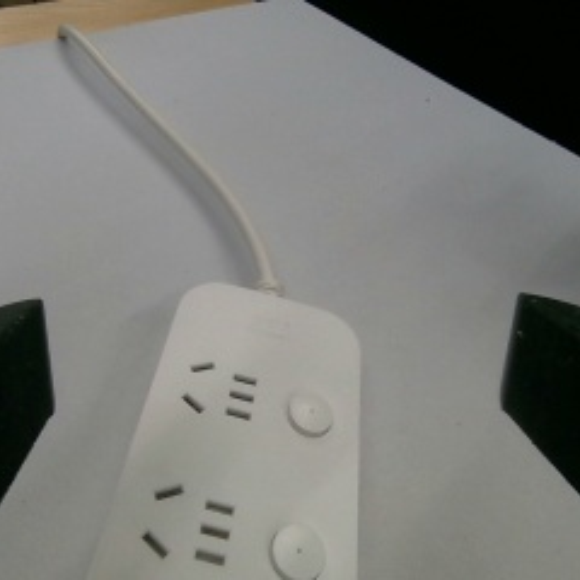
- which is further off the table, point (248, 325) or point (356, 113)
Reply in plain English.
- Point (248, 325) is higher.
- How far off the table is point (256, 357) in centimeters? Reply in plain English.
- Its height is 3.0 centimetres.
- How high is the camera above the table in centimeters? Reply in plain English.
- The camera is at 17.2 centimetres.
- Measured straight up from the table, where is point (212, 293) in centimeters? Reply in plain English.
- It's 3.0 centimetres up.
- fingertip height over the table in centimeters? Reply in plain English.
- I'd estimate 8.5 centimetres.
